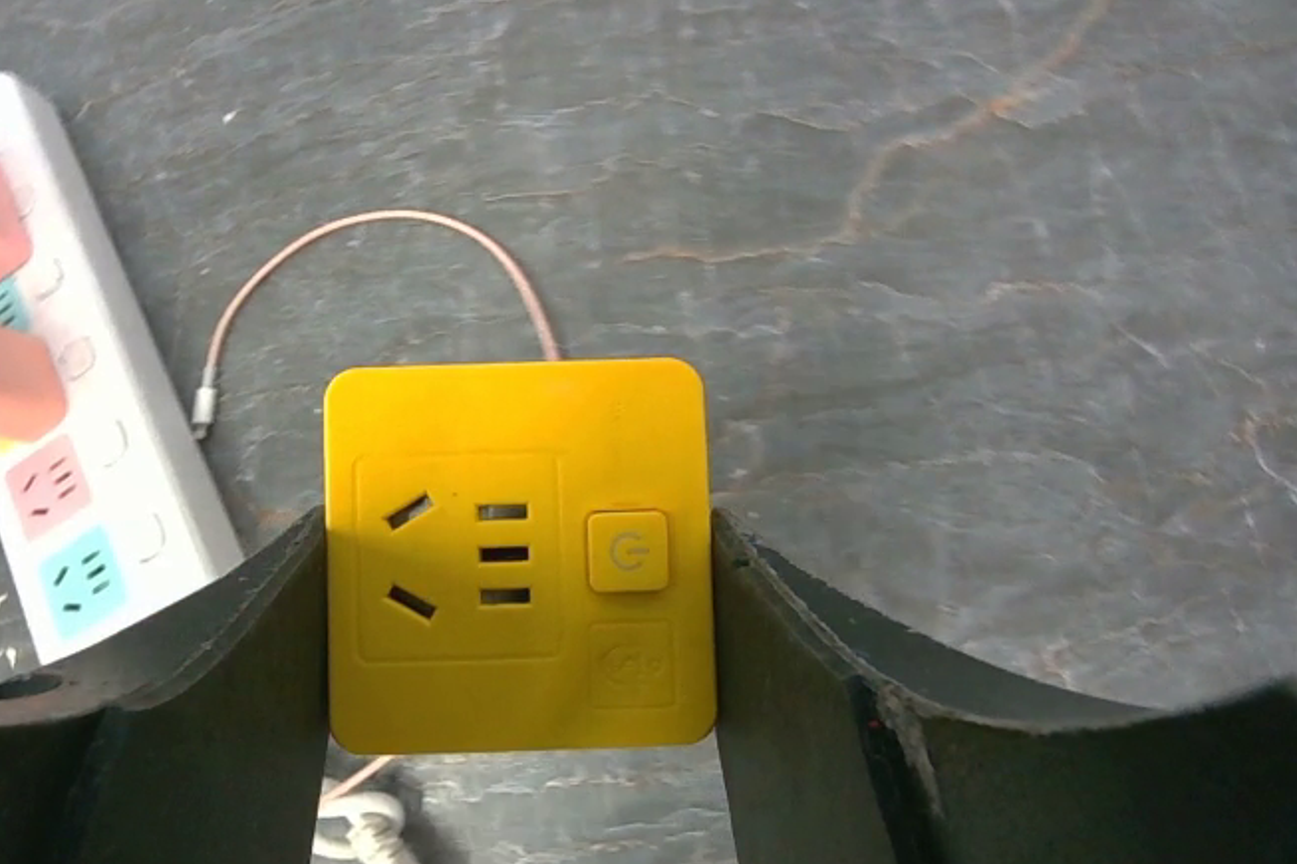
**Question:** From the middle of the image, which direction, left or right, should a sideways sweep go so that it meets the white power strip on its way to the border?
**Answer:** left

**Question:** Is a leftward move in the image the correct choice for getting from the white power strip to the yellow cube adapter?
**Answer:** no

